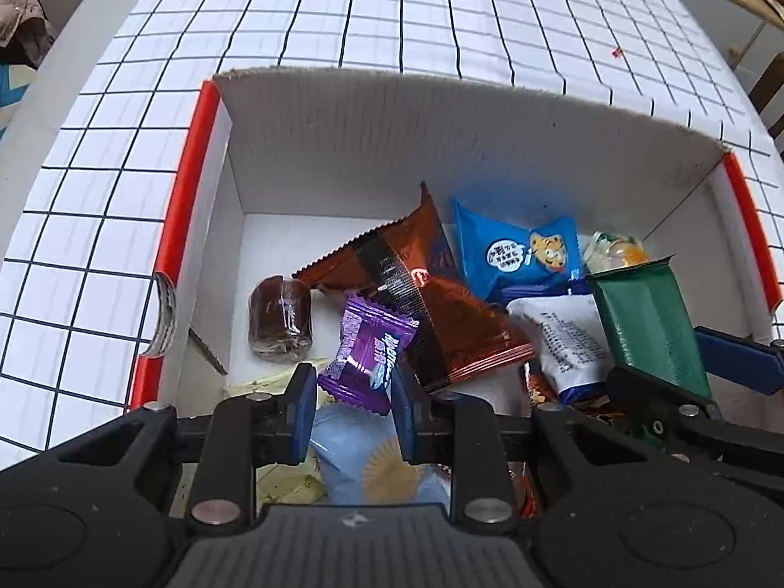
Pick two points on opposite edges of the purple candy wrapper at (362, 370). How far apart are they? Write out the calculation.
Actual span ≈ 3.8 cm
Endpoints: (350, 405), (385, 308)
Span in the image = √((385 − 350)² + (405 − 308)²) = 103 px
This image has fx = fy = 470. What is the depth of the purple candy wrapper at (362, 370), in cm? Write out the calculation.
Distance from the camera = focal length × actual span ÷ span in the image = 470 × 3.8 ÷ 103 = 17.3 cm
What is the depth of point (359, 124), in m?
0.208
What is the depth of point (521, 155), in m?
0.222
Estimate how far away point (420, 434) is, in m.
0.098
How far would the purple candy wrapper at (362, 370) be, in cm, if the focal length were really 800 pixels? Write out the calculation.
Distance from the camera = focal length × actual span ÷ span in the image = 800 × 3.8 ÷ 103 = 29.5 cm
